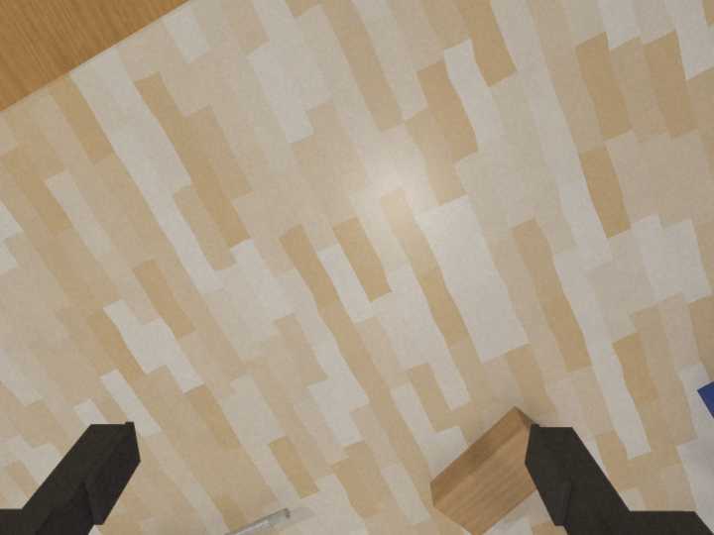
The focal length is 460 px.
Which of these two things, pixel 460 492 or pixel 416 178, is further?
pixel 460 492

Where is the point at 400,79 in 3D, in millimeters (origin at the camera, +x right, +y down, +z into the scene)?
(17, -73, 178)

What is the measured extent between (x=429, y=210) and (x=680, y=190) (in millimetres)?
102

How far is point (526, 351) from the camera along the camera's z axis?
0.210 m

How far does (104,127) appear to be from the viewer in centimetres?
18.7

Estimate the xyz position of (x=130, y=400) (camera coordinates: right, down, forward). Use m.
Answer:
(-0.112, 0.066, 0.226)

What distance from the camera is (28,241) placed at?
203mm

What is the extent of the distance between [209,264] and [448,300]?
0.353 ft

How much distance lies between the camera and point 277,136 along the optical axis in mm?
186

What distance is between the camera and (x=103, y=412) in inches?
8.99

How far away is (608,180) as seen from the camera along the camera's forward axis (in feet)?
0.610

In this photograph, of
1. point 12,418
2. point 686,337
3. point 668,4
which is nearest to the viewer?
point 668,4

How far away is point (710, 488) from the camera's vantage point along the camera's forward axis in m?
0.228

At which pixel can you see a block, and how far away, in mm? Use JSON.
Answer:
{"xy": [487, 477], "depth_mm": 210}

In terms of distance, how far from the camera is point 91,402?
0.227m

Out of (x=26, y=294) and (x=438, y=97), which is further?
(x=26, y=294)

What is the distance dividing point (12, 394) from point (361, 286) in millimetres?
183

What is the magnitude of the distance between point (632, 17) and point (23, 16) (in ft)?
4.270
